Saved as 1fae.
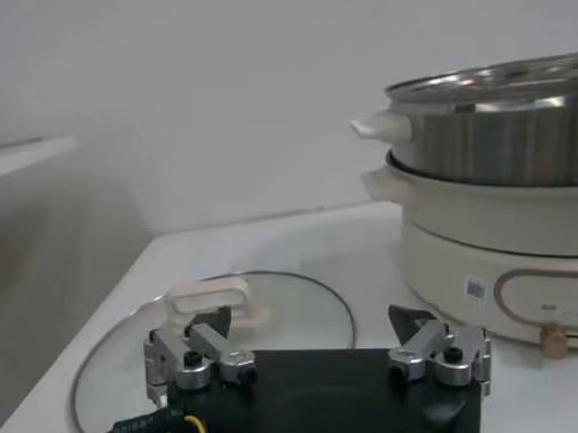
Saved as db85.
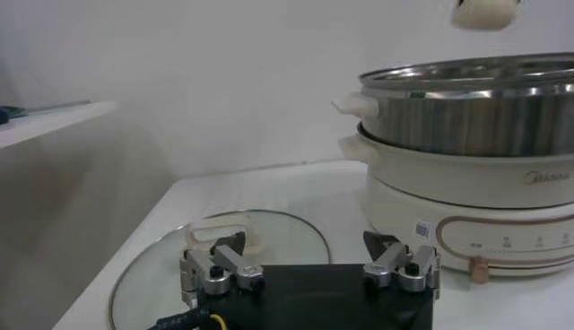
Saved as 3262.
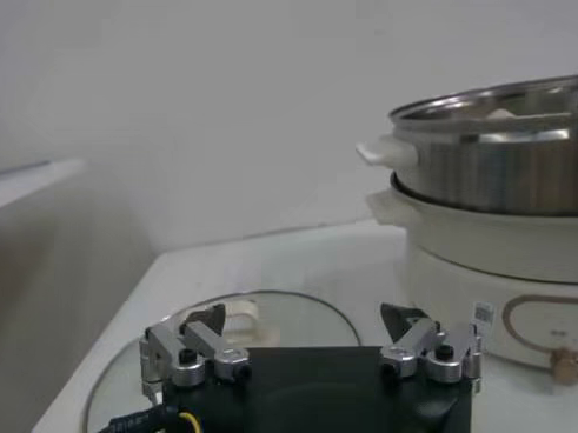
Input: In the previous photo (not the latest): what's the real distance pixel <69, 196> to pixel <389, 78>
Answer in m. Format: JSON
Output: {"value_m": 0.801}
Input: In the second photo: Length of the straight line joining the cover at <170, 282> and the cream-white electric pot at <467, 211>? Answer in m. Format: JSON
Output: {"value_m": 0.362}
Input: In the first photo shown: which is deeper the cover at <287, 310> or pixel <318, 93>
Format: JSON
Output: {"value": "pixel <318, 93>"}
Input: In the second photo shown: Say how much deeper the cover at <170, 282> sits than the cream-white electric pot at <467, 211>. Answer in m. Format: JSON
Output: {"value_m": 0.073}
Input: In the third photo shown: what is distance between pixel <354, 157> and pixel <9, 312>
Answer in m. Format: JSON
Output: {"value_m": 0.766}
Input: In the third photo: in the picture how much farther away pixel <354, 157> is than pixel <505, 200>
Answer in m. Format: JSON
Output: {"value_m": 0.415}
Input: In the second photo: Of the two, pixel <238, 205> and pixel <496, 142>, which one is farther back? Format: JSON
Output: {"value": "pixel <238, 205>"}
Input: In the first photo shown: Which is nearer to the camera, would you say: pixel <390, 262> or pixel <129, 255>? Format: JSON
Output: {"value": "pixel <390, 262>"}
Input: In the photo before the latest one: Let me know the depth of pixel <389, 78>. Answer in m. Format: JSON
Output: {"value_m": 0.462}
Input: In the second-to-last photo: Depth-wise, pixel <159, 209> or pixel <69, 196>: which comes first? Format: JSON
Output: {"value": "pixel <159, 209>"}
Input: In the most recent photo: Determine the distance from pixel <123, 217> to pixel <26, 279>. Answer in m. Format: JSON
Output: {"value_m": 0.249}
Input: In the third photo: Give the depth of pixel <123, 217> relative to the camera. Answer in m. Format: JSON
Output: {"value_m": 0.731}
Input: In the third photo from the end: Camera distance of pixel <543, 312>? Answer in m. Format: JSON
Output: {"value_m": 0.308}
